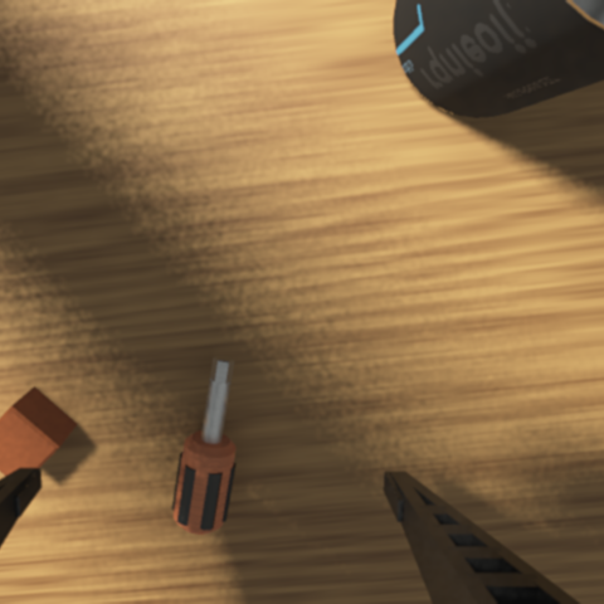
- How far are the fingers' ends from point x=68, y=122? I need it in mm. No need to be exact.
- about 159 mm
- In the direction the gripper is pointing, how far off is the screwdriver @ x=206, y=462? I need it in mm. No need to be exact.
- about 71 mm
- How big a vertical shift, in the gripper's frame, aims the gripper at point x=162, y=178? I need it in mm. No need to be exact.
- up: 87 mm
